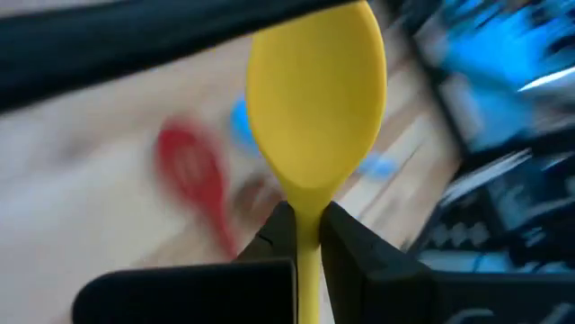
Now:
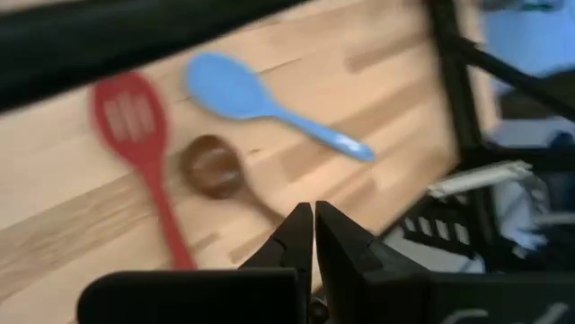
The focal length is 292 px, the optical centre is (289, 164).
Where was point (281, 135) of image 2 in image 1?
hidden
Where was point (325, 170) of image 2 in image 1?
[356, 192]
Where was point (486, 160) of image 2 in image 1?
[484, 161]
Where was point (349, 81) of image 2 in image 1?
hidden
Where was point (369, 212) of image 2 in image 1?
[400, 227]
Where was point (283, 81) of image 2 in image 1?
hidden
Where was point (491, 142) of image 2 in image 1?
[483, 145]
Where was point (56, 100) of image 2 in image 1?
[123, 160]
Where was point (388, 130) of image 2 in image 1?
[398, 147]
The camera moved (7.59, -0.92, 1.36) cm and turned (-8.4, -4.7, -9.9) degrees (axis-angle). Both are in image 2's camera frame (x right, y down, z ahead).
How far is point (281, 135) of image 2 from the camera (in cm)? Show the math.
In image 1: hidden, so can't triangulate
Estimated depth ≈ 34.8 cm
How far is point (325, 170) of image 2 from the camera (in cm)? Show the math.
In image 1: (356, 192)
Lens distortion: small
Corrected for the turn = (356, 192) rotated by (8.4, 4.7, 9.9) degrees = (379, 163)
Shift in x = 379 − 325 = 54 px
Pixels from centre = 379 − 289 = 90 px
Depth = (focal length × move right − pixels from centre × move ahead) ÷ shift = (292 × 7.59 − 90 × 1.36) ÷ 54 = (2216.28 − 122.4) ÷ 54 = 2093.88 ÷ 54 = 38.8 cm
